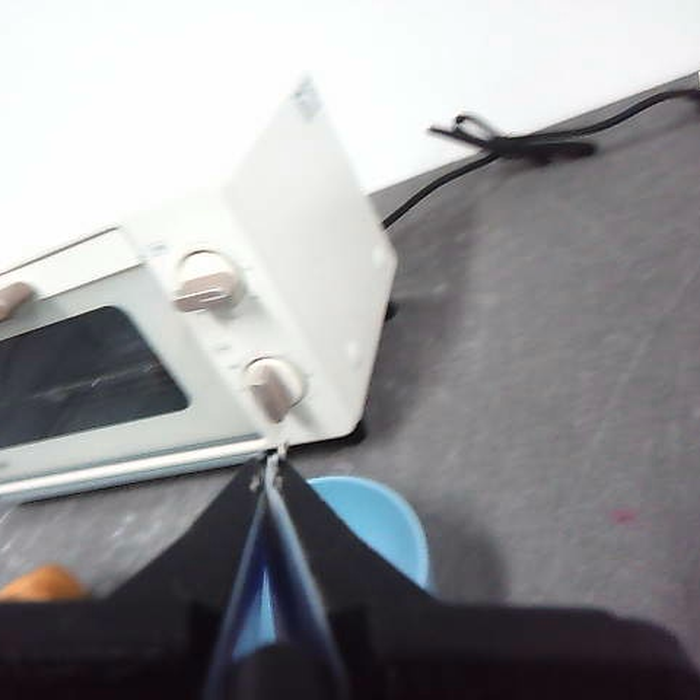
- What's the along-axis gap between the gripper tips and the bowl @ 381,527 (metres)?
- 0.148 metres
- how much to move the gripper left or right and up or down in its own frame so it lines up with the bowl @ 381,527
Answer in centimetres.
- 5.5 centimetres to the right / 12.2 centimetres down
